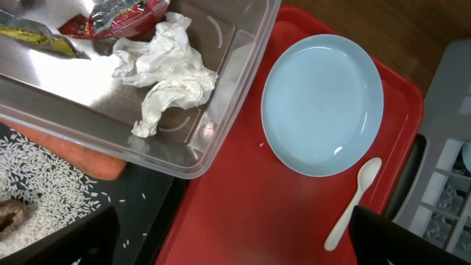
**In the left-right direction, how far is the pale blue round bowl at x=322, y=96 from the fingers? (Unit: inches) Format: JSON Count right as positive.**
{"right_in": 4.7}

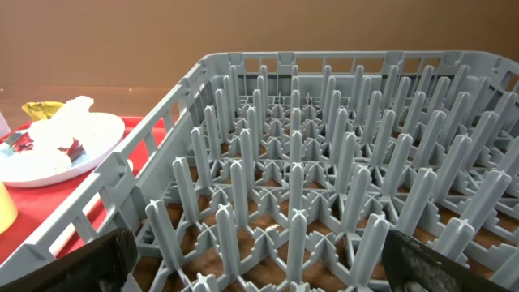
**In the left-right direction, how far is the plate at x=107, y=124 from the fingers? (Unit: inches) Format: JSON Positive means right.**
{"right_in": -9.9}

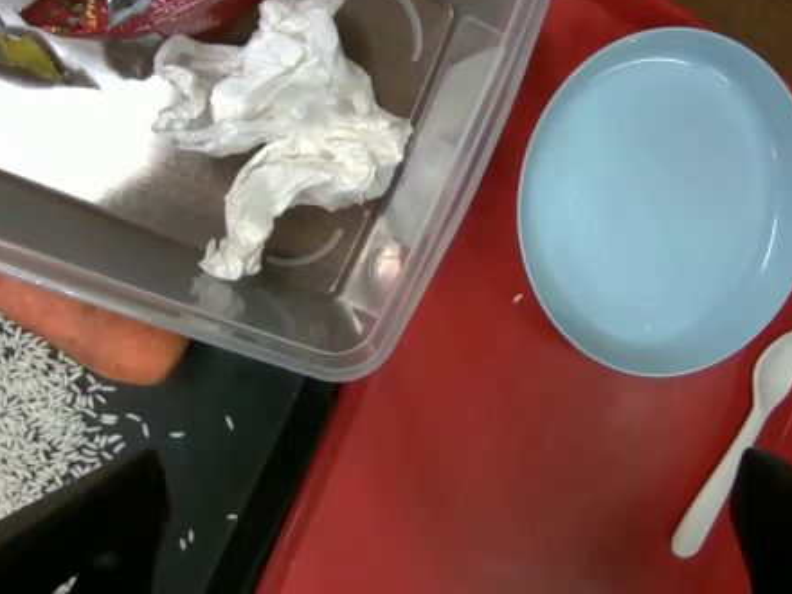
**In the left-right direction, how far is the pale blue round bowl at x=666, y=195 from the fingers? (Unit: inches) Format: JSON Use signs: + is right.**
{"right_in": 4.7}

